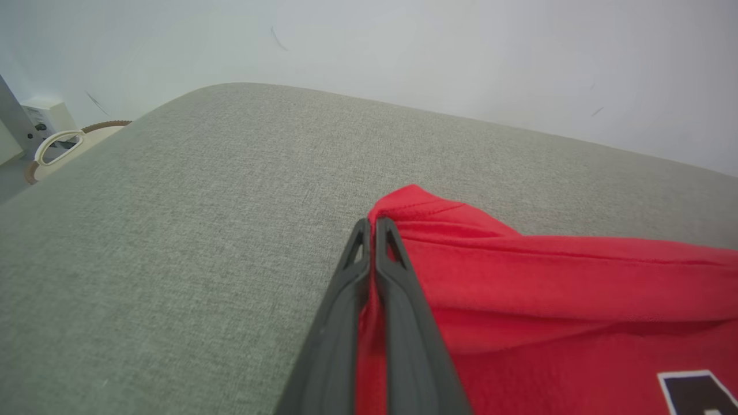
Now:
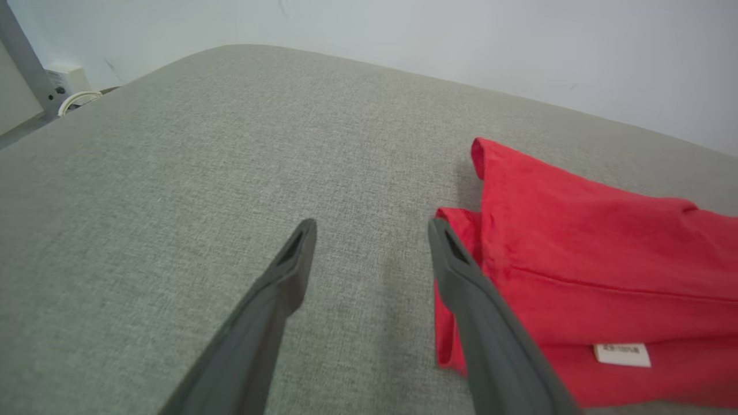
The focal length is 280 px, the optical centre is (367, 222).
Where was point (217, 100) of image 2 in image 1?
[195, 182]
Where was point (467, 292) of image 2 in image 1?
on the gripper
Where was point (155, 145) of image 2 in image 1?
[109, 270]
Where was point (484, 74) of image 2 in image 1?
[502, 103]
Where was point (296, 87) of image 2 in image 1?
[294, 155]
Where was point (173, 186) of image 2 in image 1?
[128, 351]
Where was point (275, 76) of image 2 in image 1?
[270, 137]
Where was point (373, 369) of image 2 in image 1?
out of view
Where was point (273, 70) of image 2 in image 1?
[267, 126]
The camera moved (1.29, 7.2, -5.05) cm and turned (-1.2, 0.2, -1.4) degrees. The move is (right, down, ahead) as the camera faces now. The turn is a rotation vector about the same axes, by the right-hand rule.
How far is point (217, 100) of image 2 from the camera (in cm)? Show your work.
Same point in image 1: (195, 182)
Lens distortion: small
Corrected for the turn = (195, 182) rotated by (1.2, -0.2, 1.4) degrees = (194, 172)
Parallax in y = 172 - 100 = 72 px
Pixels from centre = 172 - 222 = -50 px
Depth = (focal length * move down - pixels from centre * move ahead) / parallax = (280 * 7.2 - (-50) * (-5.05)) / 72 = (2016 - 252.5) / 72 = 1763.5 / 72 = 24.5 cm
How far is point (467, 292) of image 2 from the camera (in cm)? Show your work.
Same point in image 1: it moves with the camera, so can't triangulate
Depth ~ 7.6 cm
